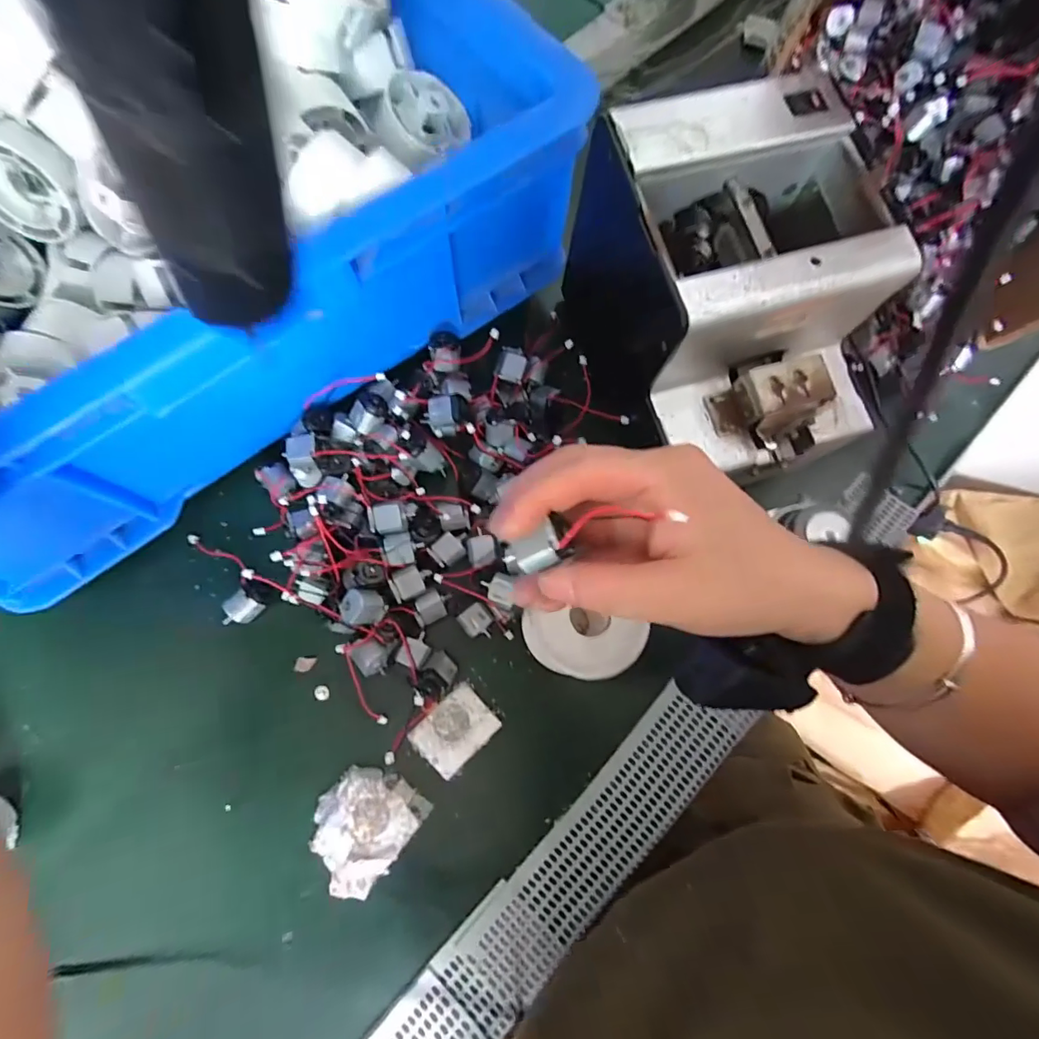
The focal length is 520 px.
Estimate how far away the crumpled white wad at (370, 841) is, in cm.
30.0
